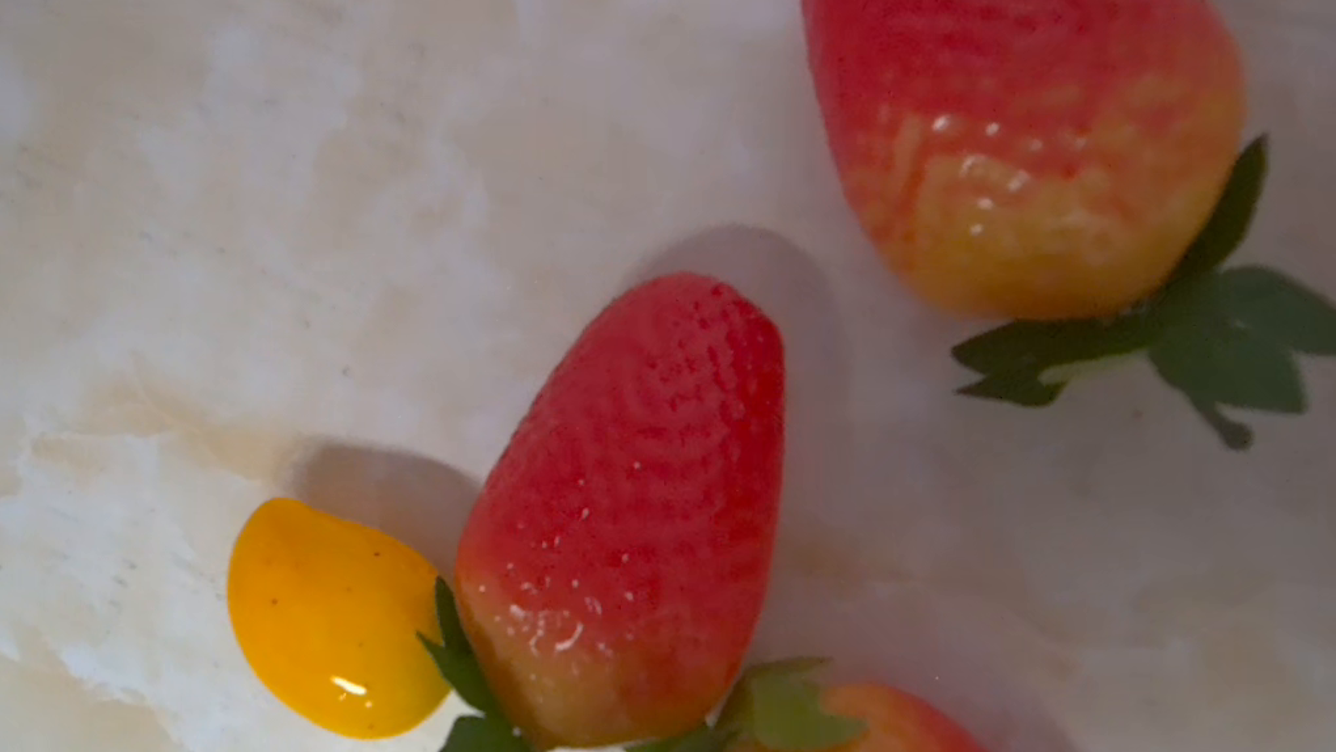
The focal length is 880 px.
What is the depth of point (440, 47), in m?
0.14
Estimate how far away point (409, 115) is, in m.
0.14
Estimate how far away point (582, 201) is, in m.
0.14
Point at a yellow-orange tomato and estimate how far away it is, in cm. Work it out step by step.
Location: (330, 590)
Endpoints: (304, 716), (374, 529)
Size in the image = √((374 - 304)² + (716 - 529)²) = 200 px
Actual size ≈ 2.8 cm
Distance = focal length · actual size / size in the image = 880 · 2.8 / 200 = 12.3 cm
